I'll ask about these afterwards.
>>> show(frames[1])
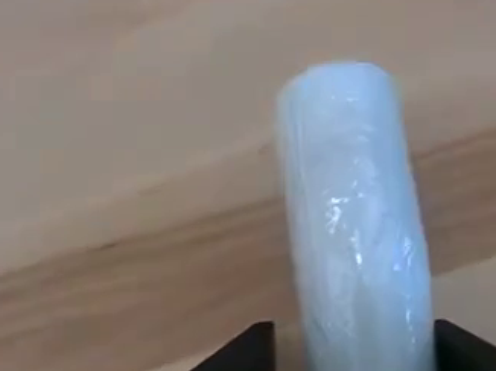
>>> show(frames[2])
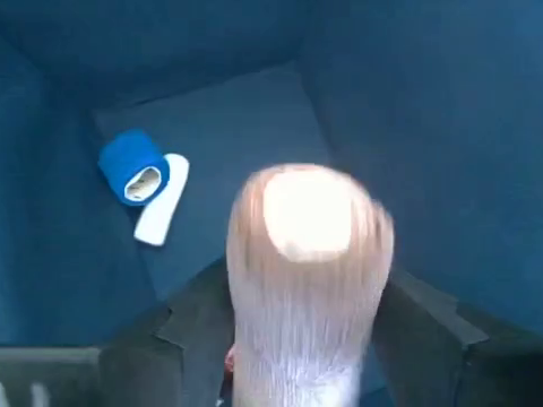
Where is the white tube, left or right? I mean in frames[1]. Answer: Right
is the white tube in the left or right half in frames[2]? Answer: Left
